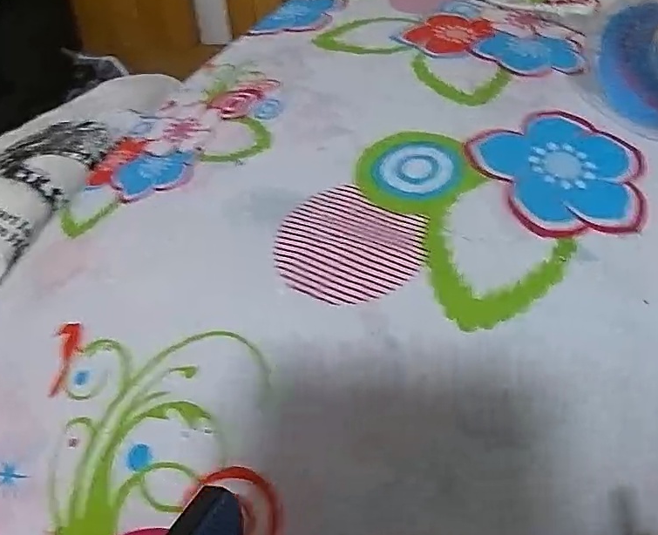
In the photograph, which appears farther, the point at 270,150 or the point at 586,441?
the point at 270,150

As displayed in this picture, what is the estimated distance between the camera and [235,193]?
23.1cm

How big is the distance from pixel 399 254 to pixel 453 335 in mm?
40

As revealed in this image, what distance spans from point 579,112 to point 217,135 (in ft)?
0.616

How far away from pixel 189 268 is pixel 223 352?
0.142 ft

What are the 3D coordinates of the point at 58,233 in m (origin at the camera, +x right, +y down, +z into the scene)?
(-0.127, -0.019, 0.228)

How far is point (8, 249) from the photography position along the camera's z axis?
0.346 meters

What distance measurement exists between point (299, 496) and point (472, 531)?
1.95 inches

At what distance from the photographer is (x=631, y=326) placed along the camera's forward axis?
0.541 ft

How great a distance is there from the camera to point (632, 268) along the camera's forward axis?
0.598ft

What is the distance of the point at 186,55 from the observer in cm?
77.4

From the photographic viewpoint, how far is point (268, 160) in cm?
24.4

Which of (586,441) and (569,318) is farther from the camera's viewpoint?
(569,318)

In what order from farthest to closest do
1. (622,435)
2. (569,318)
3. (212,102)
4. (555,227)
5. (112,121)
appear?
1. (112,121)
2. (212,102)
3. (555,227)
4. (569,318)
5. (622,435)

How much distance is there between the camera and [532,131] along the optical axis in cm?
24.5

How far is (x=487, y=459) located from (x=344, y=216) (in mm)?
111

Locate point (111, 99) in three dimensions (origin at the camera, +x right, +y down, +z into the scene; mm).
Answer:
(-246, -187, 541)

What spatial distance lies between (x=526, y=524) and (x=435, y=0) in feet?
1.211

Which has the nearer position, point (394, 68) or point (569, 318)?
point (569, 318)

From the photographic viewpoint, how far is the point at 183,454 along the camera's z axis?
0.153m

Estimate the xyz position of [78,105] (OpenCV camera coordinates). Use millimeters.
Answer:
(-286, -183, 534)

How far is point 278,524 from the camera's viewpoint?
0.136 meters

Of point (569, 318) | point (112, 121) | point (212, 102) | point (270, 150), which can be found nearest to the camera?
point (569, 318)
